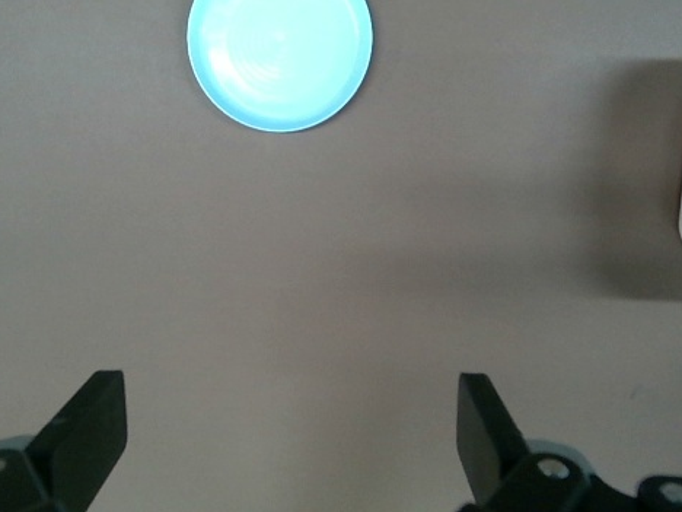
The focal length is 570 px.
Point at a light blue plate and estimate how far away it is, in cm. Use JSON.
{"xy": [280, 35], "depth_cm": 57.1}
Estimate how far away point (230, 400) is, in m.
0.634
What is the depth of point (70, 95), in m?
0.589
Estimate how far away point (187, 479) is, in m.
0.648
